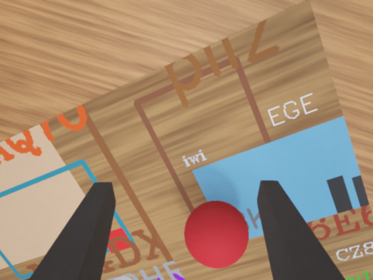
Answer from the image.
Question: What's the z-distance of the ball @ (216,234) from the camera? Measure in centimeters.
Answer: Somewhere near 16.6 cm.

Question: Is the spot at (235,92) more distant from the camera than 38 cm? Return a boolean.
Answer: false

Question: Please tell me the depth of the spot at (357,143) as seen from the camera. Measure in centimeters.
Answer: 17.5 cm.

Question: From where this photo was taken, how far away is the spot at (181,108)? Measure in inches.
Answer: 7.0 in or so.

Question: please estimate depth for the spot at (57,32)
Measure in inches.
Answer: I'd estimate 6.7 in.

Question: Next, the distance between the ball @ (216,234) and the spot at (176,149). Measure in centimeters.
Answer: Close to 5.6 cm.

